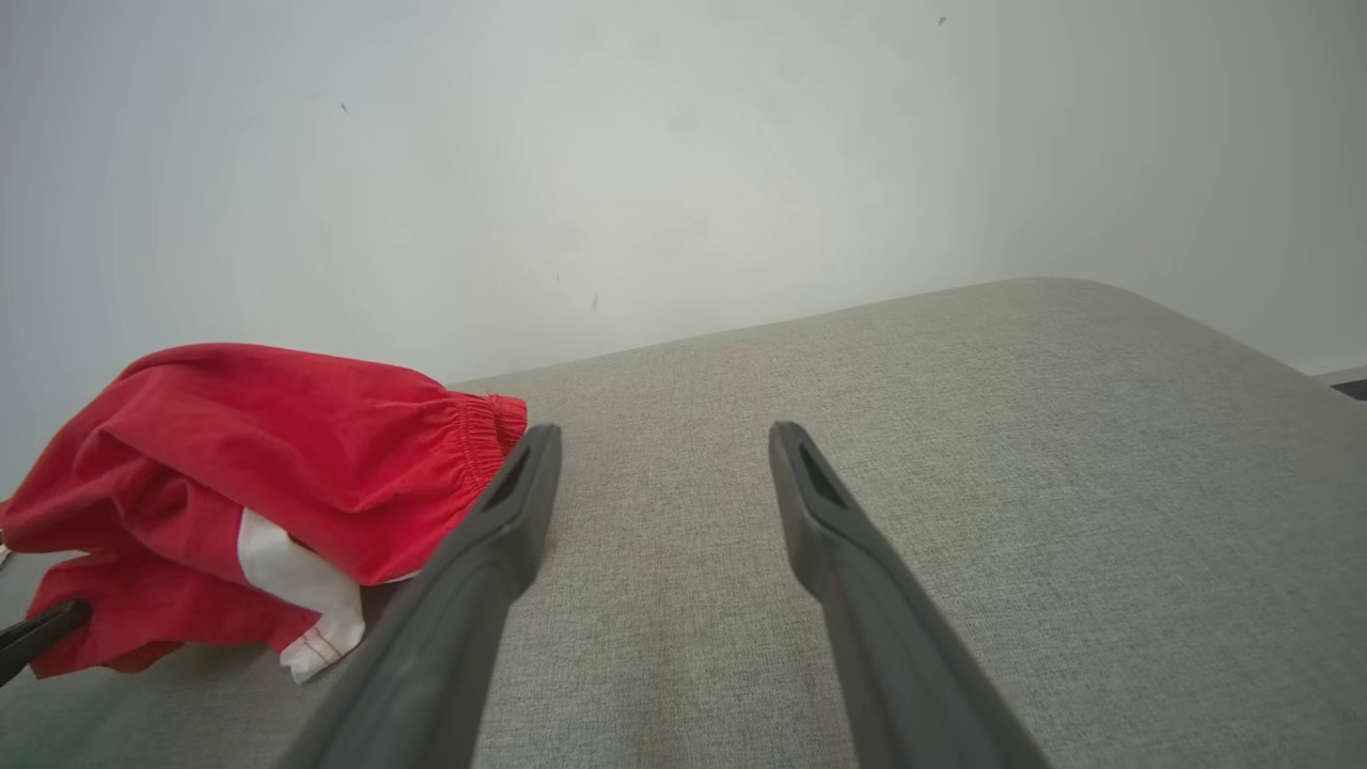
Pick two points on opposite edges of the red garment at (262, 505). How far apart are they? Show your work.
Real size ≈ 12.0 cm
Edge pixels: (261, 640), (264, 347)
Apparent size = √((264 - 261)² + (640 - 347)²) = 293 px
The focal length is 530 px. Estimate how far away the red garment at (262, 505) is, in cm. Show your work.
Distance from the camera = focal length · real size / apparent size = 530 · 12.0 / 293 = 21.7 cm
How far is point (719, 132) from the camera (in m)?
0.494
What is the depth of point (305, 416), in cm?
20.6
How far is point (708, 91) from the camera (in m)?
0.477
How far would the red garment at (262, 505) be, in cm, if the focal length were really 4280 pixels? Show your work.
Distance from the camera = focal length · real size / apparent size = 4280 · 12.0 / 293 = 175.3 cm
